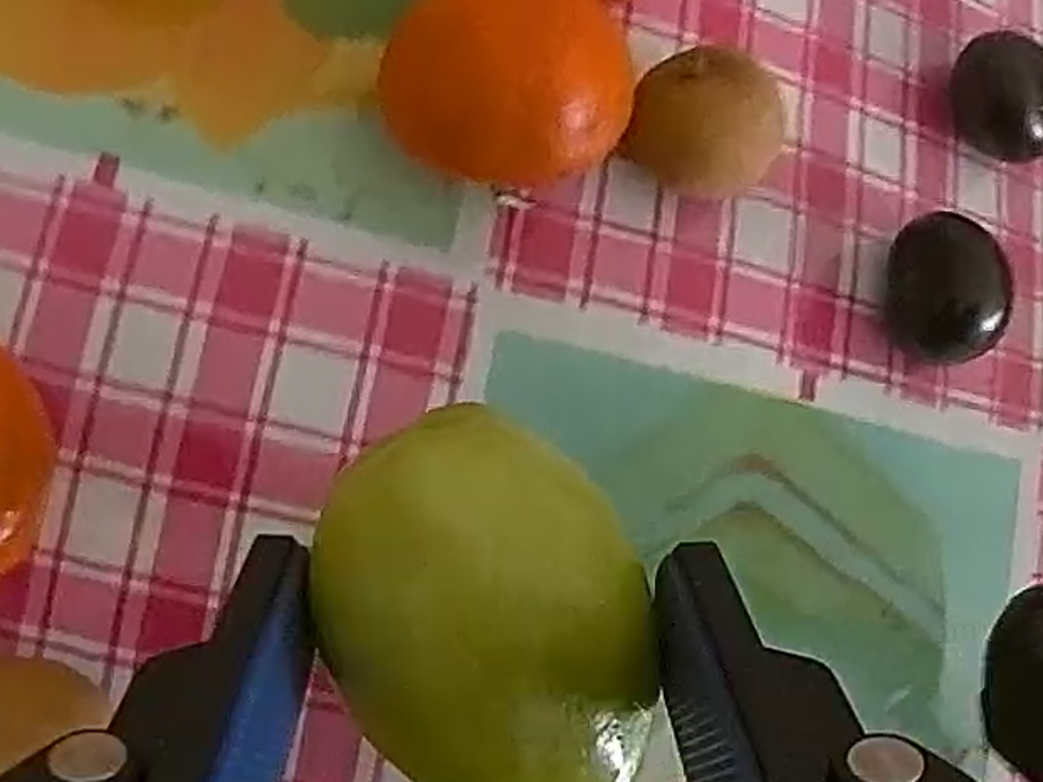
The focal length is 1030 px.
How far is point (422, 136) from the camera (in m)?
0.14
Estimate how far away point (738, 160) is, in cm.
15.9
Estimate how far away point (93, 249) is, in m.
0.15
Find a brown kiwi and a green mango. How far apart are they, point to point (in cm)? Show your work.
Brown kiwi: pixel (704, 116), depth ~ 15.6 cm
Green mango: pixel (491, 621), depth ~ 10.2 cm
Offset in the image plane ~ 7.0 cm
Depth offset = 15.6 - 10.2 = 5.4 cm
Distance = sqrt(offset in the image plane**2 + depth offset**2) = sqrt(7.0**2 + 5.4**2) = 8.8 cm
